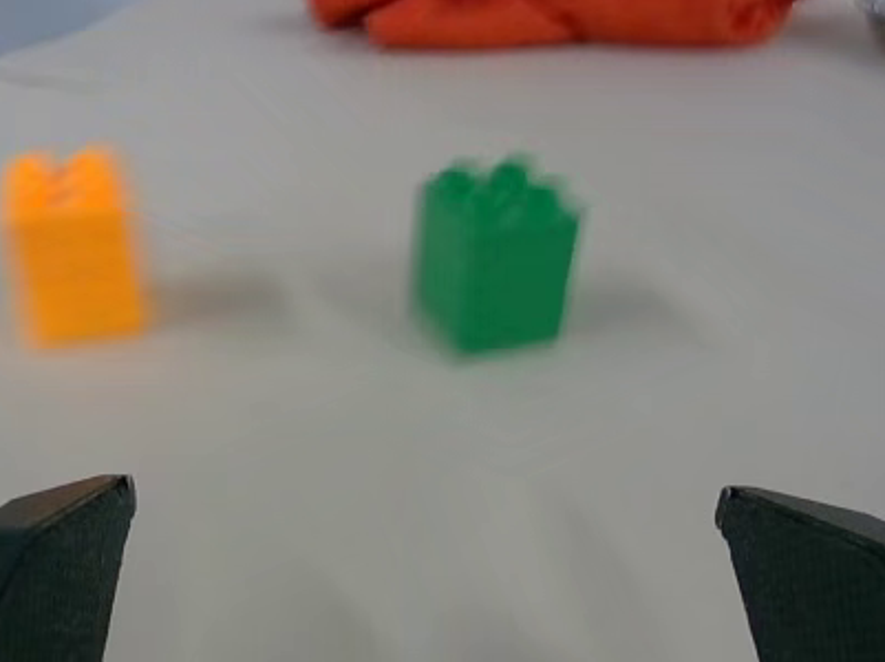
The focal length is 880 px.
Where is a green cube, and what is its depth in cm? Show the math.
Position in the image: (493, 254)
Edge pixels: (491, 349), (501, 164)
Span in pixels = √((501 - 491)² + (349 - 164)²) = 185 px
Actual span ≈ 4.7 cm
Depth = focal length · actual span / span in pixels = 880 · 4.7 / 185 = 22.4 cm
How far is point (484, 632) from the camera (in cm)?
14.2
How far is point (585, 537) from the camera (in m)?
0.160
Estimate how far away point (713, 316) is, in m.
0.226
